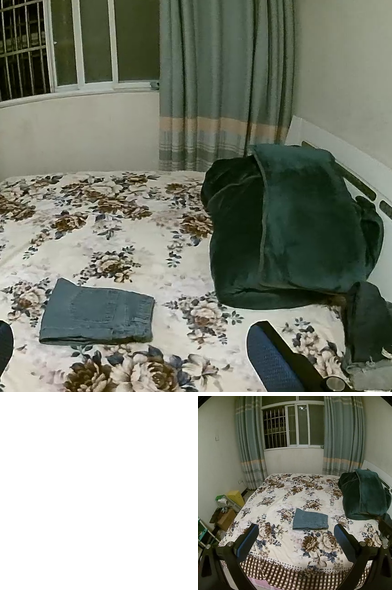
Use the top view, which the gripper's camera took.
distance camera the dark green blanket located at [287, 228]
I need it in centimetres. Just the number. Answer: 104.2
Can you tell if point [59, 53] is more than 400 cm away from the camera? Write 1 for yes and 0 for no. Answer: 0
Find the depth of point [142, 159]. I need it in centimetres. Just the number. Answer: 216.4
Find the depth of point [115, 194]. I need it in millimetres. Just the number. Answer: 1648
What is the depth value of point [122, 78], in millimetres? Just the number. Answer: 2024
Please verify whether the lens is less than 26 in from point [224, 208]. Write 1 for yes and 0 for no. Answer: 0
